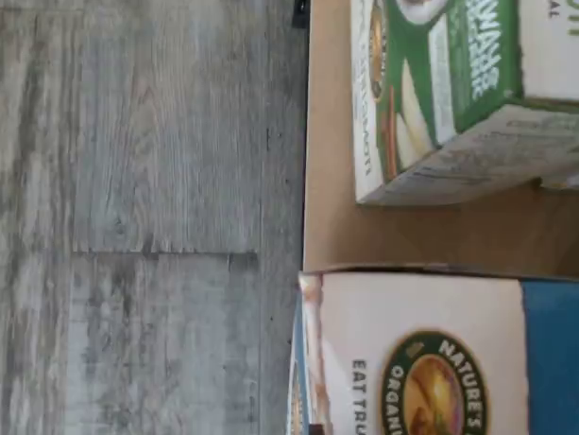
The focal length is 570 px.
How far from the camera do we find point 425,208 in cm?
33.8

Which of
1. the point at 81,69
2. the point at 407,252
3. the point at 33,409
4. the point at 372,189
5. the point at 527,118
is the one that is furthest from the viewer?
the point at 81,69

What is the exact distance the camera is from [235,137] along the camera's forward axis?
0.420 metres

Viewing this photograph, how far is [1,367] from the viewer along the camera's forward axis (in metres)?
0.397

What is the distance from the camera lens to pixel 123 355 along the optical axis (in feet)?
1.310

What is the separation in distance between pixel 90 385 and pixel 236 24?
11.00 inches

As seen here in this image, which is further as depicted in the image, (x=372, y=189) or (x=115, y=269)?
(x=115, y=269)

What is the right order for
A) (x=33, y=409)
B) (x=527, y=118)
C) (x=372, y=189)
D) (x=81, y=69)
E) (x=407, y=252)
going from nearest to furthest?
(x=527, y=118) < (x=372, y=189) < (x=407, y=252) < (x=33, y=409) < (x=81, y=69)

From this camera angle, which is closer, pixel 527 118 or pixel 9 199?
pixel 527 118

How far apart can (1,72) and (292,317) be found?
0.903 feet

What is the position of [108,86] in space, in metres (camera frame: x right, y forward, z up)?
(-0.132, 0.422, 0.095)

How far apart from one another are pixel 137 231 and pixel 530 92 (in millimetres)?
322

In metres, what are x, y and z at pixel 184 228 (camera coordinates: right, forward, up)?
(-0.075, 0.411, -0.008)

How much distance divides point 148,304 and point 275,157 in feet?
0.456

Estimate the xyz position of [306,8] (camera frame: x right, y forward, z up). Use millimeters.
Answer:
(12, 392, 142)

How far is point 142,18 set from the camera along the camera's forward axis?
0.429 m

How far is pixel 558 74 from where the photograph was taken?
0.138 meters

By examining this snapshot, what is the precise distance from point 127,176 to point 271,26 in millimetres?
155

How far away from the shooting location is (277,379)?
401 millimetres

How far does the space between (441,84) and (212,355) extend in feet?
0.922

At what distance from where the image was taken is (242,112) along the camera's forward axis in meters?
0.423

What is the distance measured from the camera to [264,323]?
405 millimetres

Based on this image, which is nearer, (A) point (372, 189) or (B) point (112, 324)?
(A) point (372, 189)
